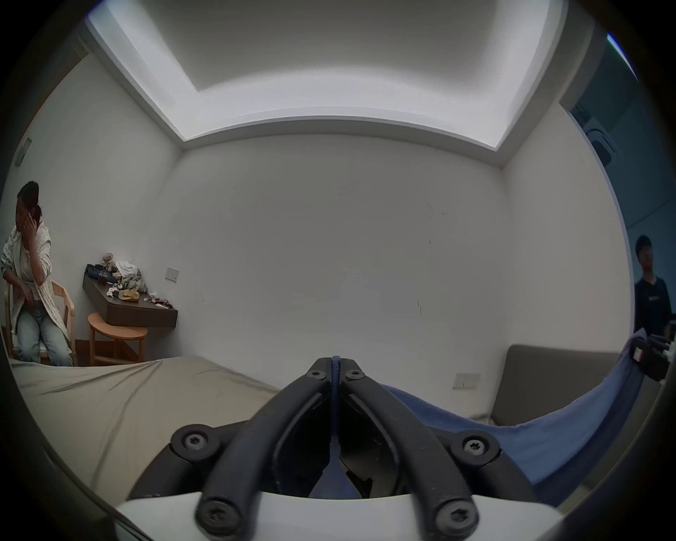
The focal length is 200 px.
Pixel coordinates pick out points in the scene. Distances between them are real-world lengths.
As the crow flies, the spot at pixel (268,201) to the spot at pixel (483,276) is 148.2 cm.
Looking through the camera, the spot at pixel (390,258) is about 110.3 cm away.
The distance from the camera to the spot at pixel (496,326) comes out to 94.2 cm.
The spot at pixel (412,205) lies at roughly 115.8 cm from the camera.
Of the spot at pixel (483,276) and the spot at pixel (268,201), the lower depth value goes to the spot at pixel (483,276).
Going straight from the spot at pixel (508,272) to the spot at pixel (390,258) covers 81.8 cm.
